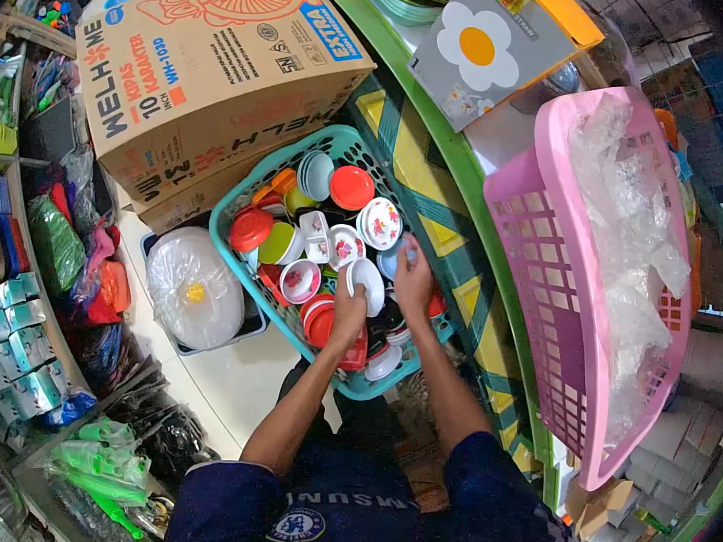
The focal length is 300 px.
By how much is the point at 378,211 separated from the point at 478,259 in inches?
8.81

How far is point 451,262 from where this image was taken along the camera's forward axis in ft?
1.428

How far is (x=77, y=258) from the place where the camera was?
0.799 m

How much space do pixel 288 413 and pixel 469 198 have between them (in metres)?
0.366

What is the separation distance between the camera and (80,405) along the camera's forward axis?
57.6cm

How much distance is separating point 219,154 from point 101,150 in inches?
7.86

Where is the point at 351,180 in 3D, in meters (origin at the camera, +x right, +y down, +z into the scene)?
(-0.016, -0.172, 0.550)

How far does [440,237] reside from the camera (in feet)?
1.390

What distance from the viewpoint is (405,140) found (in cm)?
41.0

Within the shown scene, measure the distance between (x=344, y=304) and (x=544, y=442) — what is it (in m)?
0.411

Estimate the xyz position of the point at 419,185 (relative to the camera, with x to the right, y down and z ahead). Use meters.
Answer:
(0.086, -0.123, 0.416)

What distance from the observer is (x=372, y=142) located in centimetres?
43.7

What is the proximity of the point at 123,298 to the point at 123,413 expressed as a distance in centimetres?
52.8

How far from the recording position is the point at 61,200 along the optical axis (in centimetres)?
80.2

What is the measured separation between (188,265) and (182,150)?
0.368 metres

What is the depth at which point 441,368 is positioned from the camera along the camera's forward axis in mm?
432

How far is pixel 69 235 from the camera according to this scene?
78.6 centimetres

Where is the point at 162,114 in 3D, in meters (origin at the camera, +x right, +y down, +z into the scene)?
(-0.182, -0.150, 0.206)
